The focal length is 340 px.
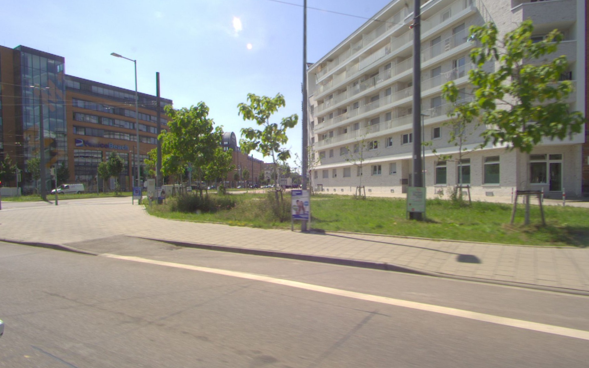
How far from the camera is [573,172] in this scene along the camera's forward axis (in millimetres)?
24936

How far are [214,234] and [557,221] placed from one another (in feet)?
37.4

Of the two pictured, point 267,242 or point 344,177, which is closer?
point 267,242

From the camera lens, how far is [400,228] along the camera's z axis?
34.2 feet

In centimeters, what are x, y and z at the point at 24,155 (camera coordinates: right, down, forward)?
(-5767, -578, 7349)

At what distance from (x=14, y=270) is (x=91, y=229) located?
5.46 meters

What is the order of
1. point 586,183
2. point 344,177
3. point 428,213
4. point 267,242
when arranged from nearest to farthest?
point 267,242 → point 428,213 → point 586,183 → point 344,177

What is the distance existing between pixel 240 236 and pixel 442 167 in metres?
28.3

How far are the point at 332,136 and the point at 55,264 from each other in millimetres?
48603

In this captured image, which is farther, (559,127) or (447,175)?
(447,175)

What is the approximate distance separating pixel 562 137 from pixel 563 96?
212 cm

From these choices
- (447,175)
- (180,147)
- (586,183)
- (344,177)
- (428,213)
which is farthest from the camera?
(344,177)

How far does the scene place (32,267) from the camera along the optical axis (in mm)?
6911

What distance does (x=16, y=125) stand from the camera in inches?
2855

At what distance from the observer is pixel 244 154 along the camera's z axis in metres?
14.1

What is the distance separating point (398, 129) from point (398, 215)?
25.3 metres

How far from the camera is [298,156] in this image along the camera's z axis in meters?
35.7

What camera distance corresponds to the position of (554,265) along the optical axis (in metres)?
6.07

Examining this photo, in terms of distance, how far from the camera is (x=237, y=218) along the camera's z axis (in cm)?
1302

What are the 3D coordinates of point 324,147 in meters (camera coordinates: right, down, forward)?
(4.79, -5.64, 54.69)

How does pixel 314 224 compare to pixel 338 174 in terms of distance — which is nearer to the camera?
pixel 314 224

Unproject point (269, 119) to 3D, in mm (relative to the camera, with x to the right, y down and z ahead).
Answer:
(-1101, -2756, 15069)

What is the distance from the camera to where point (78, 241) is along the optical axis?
971cm
